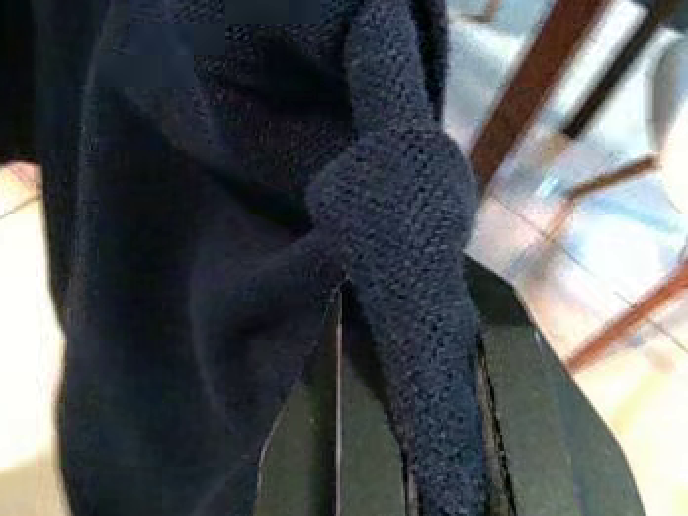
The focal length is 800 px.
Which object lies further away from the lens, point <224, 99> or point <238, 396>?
point <238, 396>
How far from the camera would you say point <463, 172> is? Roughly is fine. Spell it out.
eight centimetres
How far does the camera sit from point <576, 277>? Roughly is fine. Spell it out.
one hundred twenty-four centimetres
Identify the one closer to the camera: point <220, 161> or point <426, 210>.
point <426, 210>
